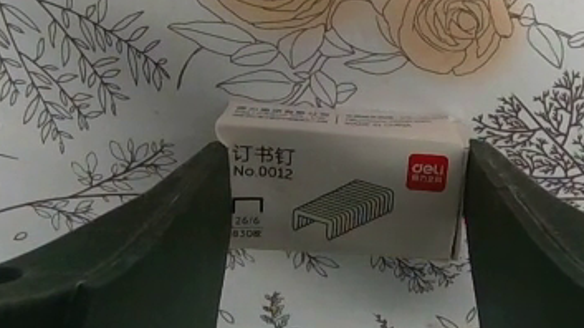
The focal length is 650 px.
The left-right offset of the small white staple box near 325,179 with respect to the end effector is 0.5cm left.
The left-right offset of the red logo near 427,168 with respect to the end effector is 1.7cm right.
